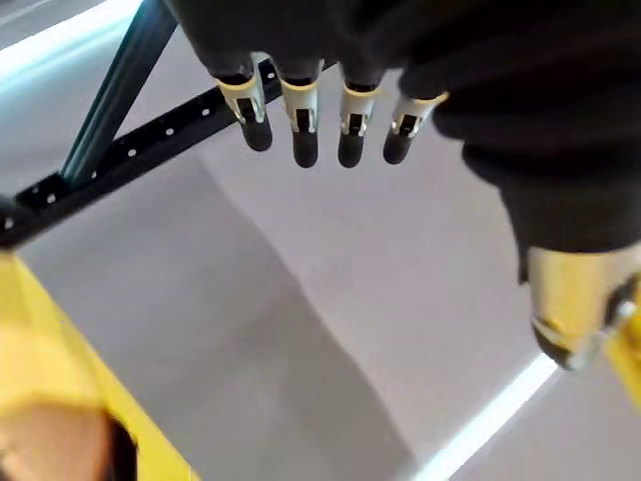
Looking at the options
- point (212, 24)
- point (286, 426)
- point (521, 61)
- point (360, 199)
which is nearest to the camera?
point (212, 24)

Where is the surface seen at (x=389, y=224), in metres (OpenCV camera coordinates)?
(0.130, -0.069, 0.652)

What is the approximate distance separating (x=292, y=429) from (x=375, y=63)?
1.865ft

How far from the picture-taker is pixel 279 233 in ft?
2.003

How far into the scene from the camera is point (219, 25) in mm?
73

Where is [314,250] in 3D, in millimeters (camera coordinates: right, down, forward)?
(-24, -15, 613)

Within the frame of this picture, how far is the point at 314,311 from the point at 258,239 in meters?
0.175

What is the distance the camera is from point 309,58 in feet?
0.264

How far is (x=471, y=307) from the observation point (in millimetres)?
637

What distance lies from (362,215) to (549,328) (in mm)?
448

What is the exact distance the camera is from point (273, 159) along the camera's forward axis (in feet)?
2.109

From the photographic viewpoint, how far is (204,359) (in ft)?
1.764

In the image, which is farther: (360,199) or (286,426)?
(360,199)

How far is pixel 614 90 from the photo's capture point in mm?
90

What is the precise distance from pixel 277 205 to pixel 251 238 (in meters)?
0.085

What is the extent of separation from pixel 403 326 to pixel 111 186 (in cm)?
54.3

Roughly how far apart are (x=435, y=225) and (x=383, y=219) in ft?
0.385

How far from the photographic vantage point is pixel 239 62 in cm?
10.3

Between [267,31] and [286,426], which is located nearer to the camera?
[267,31]

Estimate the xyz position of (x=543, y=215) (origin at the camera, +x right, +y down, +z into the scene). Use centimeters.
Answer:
(10.0, -1.9, 14.4)

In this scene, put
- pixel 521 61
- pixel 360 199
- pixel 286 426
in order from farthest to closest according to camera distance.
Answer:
1. pixel 360 199
2. pixel 286 426
3. pixel 521 61

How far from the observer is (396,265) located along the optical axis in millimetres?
633

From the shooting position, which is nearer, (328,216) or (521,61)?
(521,61)
